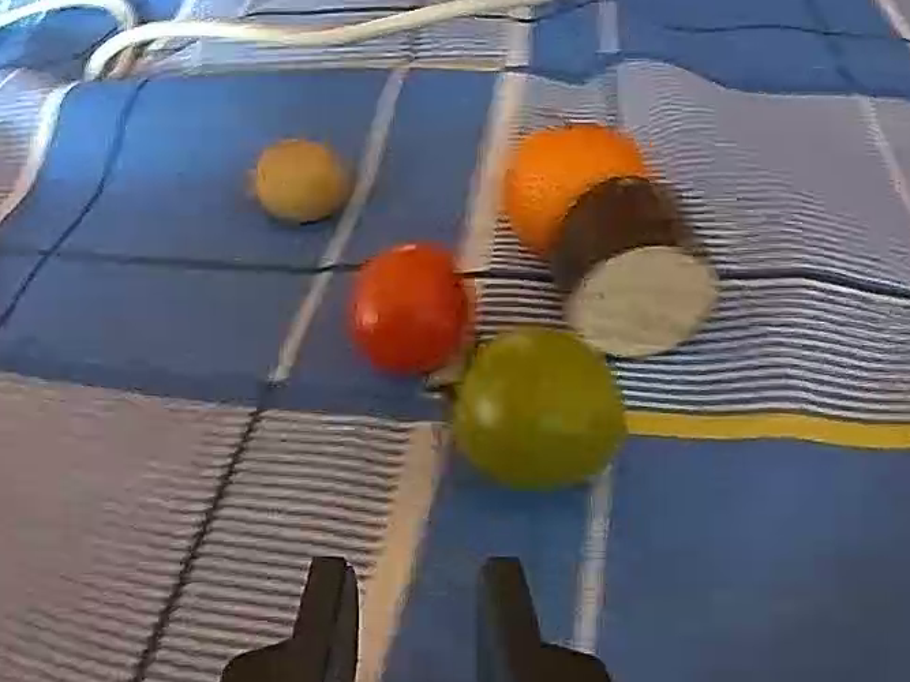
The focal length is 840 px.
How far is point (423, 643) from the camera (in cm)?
14.6
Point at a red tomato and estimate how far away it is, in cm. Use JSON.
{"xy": [412, 304], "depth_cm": 18.6}
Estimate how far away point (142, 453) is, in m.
0.187
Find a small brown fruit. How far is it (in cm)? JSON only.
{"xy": [298, 179], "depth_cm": 23.8}
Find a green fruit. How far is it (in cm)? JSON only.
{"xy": [542, 408], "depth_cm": 15.4}
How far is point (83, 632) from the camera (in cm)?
15.4
